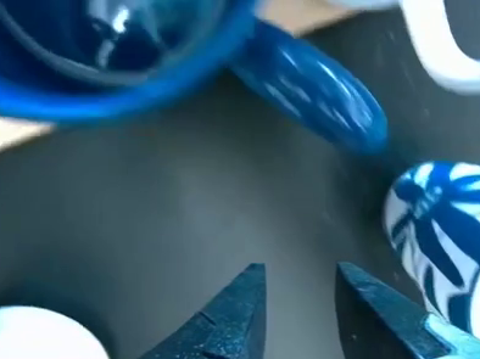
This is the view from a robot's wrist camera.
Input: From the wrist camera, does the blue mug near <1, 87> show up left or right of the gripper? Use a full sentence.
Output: To center on the blue mug near <1, 87>, the arm must translate left.
